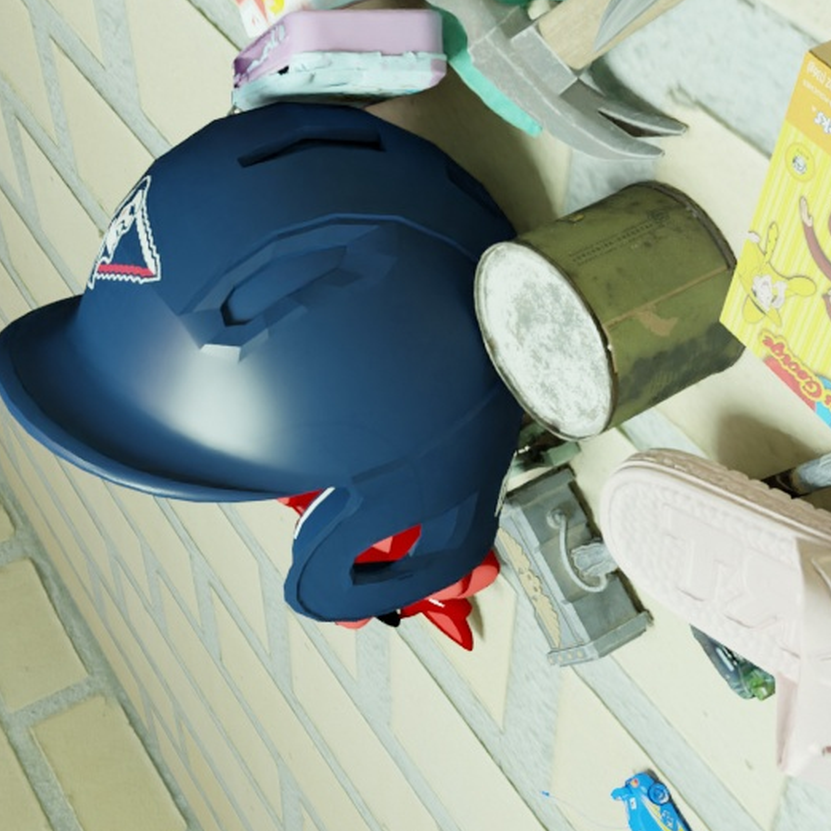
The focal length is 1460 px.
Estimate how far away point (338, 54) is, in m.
0.711
